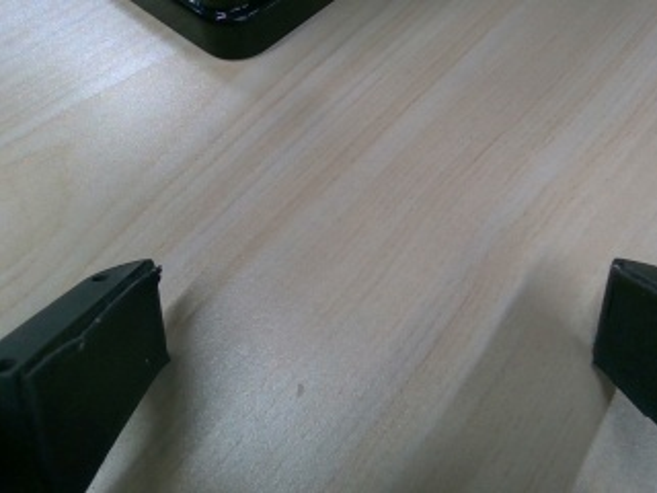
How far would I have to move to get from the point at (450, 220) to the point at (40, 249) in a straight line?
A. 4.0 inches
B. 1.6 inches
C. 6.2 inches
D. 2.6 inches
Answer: A
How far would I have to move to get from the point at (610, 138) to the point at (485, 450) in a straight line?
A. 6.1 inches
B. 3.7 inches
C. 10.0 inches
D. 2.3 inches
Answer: B
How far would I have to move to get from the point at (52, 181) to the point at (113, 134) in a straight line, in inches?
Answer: 0.8 inches
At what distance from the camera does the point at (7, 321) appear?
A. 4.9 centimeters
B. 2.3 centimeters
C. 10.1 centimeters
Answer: C
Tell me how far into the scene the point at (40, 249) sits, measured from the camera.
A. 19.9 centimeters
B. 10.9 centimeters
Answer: B
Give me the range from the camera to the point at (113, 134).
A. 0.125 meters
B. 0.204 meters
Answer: A
